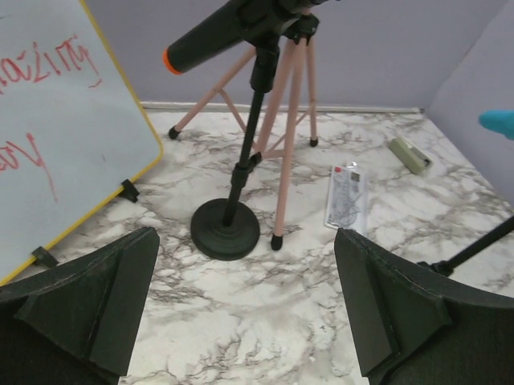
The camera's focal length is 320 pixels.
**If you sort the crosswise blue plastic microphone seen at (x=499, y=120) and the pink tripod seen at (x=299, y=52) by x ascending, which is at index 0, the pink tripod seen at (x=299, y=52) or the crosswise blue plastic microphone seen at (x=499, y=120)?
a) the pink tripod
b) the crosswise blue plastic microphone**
a

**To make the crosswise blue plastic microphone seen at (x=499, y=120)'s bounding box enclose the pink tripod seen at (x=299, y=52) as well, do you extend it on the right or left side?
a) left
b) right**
a

